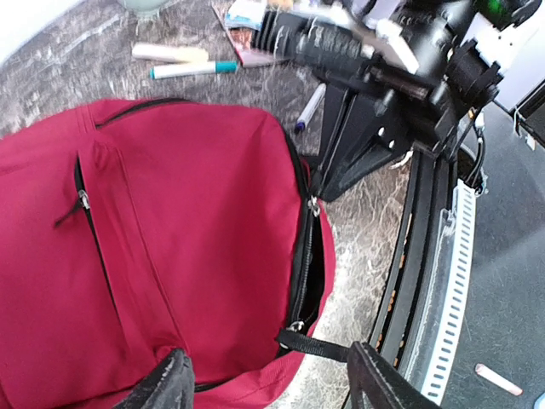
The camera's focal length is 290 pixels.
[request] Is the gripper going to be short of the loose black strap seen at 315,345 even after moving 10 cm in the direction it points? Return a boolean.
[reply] false
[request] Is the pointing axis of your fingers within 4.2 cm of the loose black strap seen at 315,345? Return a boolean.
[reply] false
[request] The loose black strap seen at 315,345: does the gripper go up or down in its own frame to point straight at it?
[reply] down
